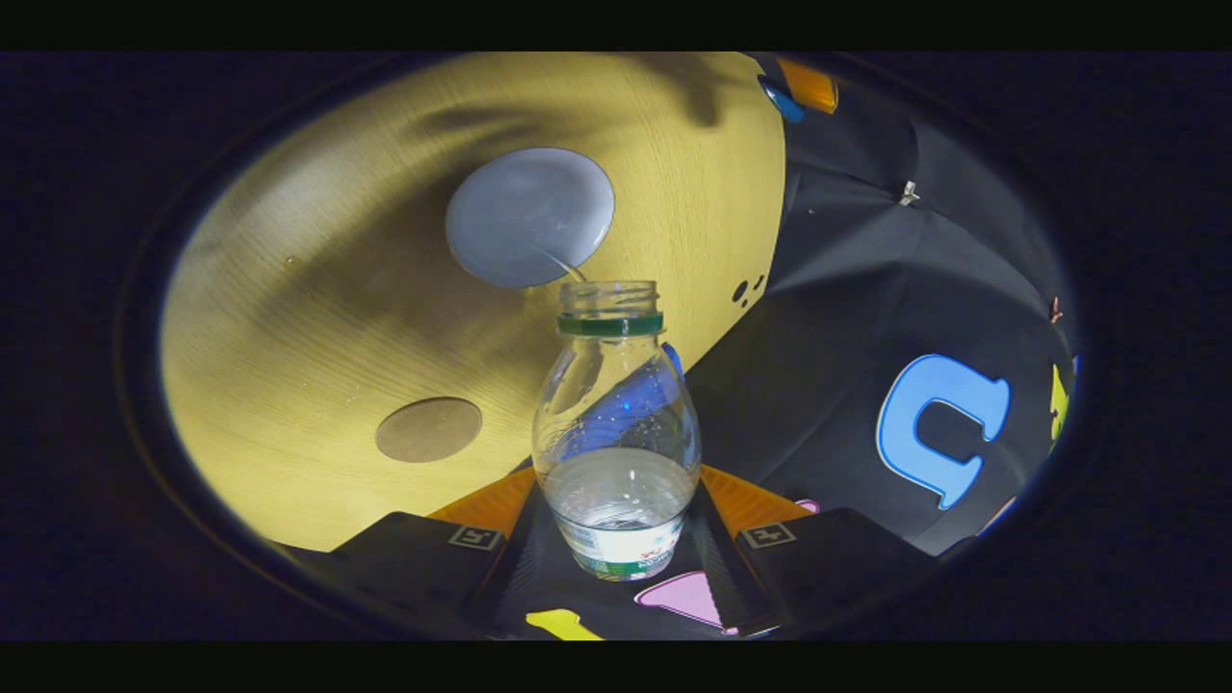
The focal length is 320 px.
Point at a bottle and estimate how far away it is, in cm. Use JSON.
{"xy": [613, 441], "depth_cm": 9.5}
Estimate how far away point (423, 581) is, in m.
0.048
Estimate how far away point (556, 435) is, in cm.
10.0
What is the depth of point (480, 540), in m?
0.072
